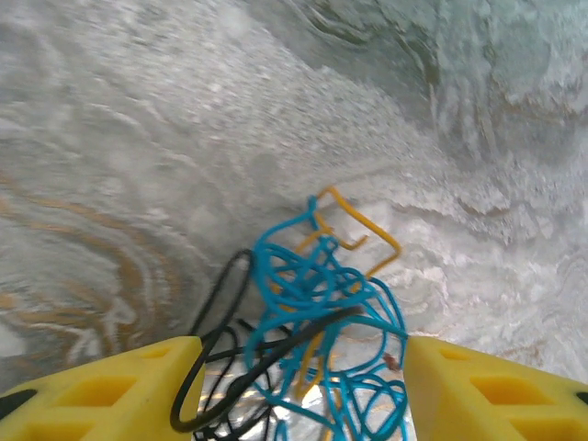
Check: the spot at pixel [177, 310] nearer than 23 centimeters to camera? yes
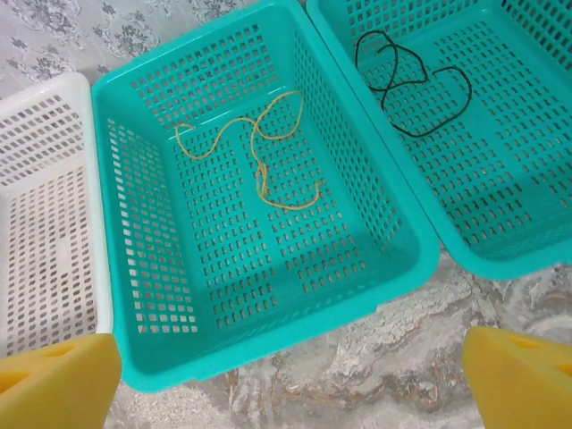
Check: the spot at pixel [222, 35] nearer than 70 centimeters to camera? yes
